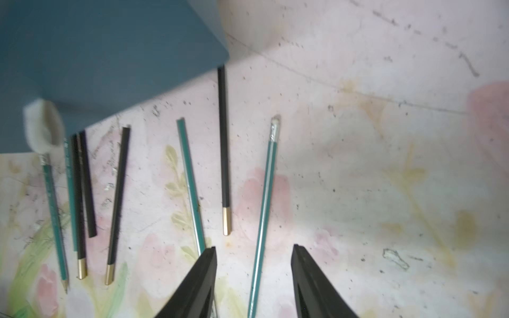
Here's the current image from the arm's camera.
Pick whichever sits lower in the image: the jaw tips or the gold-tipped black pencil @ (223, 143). the jaw tips
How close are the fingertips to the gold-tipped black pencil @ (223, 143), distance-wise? approximately 10.0 centimeters
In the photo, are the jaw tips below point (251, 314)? no
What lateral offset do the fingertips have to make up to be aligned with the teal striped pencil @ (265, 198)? right 1.1 centimeters
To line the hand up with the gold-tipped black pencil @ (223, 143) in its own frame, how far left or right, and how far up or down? left 2.8 centimeters / up 2.2 centimeters
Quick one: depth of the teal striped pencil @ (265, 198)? approximately 15.9 centimeters
